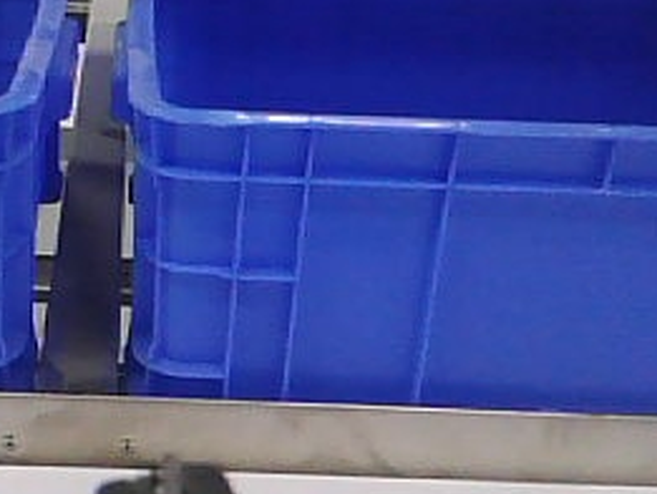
Which is the far one, the spot at pixel (x=587, y=419) or the spot at pixel (x=320, y=3)?
a. the spot at pixel (x=320, y=3)
b. the spot at pixel (x=587, y=419)
a
Say the depth of the spot at pixel (x=373, y=205).
a. 39.4 cm
b. 79.9 cm
c. 113.8 cm
d. 56.1 cm
d
What distance separates the spot at pixel (x=36, y=192) from the camera?
a. 108.7 cm
b. 58.5 cm
b
Tell me the distance between the camera and the spot at pixel (x=54, y=361).
a. 59.8 cm
b. 24.6 cm
c. 38.4 cm
a
What depth does the camera see the spot at pixel (x=401, y=215) at?
a. 27.1 cm
b. 56.4 cm
b
